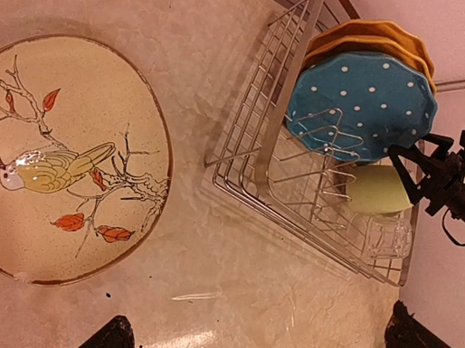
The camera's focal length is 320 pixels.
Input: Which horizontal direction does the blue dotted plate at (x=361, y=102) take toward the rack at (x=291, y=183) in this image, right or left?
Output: left
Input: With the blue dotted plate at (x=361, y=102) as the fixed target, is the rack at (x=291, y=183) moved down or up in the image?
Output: up
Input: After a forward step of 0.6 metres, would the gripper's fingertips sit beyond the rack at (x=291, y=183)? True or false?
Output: true
